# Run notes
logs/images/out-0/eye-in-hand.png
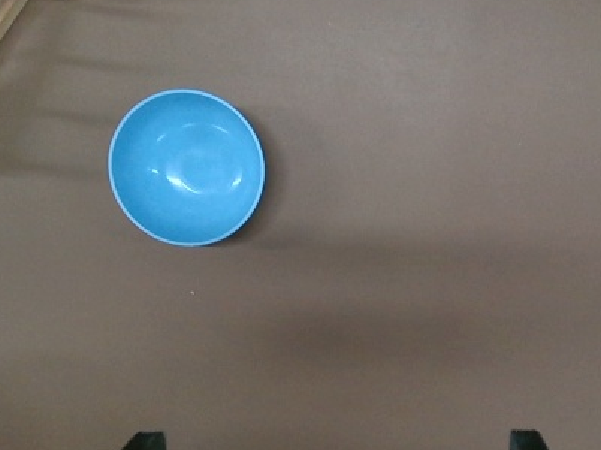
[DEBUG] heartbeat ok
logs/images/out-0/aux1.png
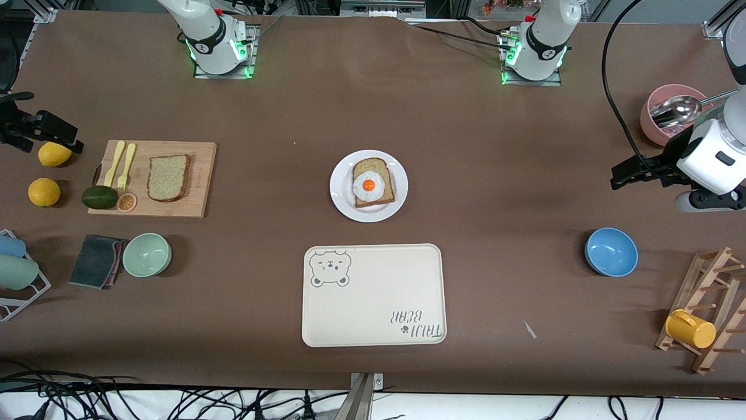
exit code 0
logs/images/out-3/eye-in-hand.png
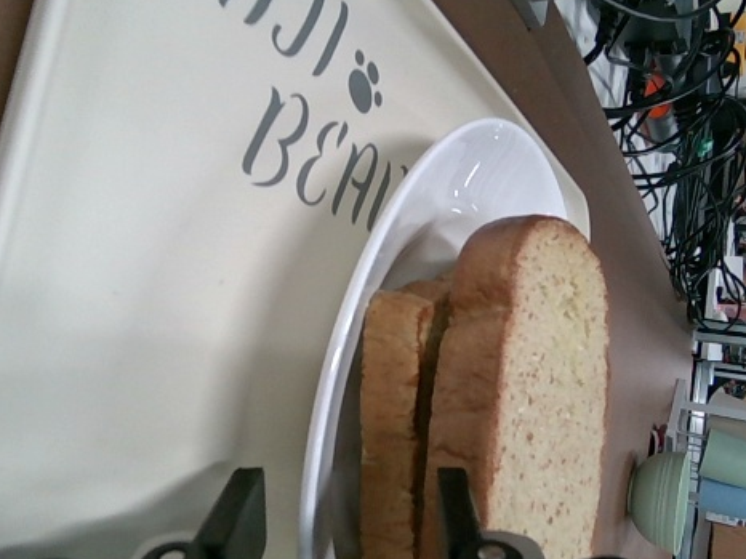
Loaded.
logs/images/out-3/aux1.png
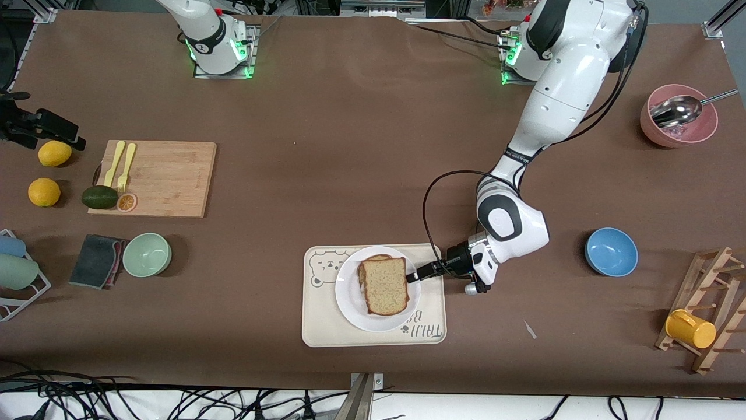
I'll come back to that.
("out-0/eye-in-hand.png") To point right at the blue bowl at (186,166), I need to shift 0.167 meters left and 0.082 meters up.
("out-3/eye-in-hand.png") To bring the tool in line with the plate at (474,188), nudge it right.
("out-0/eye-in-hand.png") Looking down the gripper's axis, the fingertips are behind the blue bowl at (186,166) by 0.378 meters.
